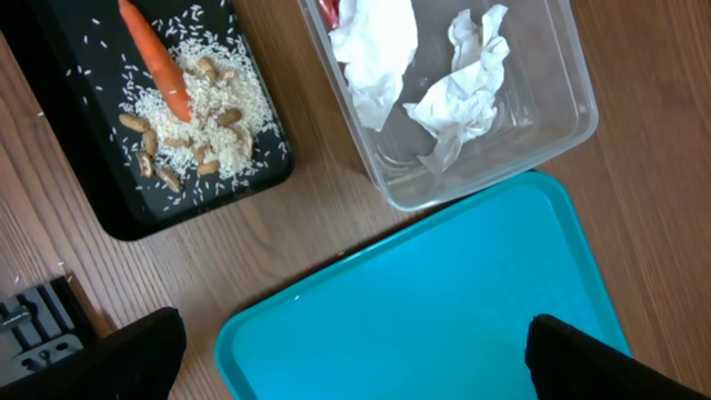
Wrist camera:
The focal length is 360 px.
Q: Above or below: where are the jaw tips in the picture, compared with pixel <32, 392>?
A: above
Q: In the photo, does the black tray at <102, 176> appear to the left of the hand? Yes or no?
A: yes
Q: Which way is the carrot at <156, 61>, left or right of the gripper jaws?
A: left
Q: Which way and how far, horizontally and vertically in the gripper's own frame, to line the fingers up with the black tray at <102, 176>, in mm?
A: left 243 millimetres, down 56 millimetres
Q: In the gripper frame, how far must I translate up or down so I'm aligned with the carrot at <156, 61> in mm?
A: up 44 millimetres
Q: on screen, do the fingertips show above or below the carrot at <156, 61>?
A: below
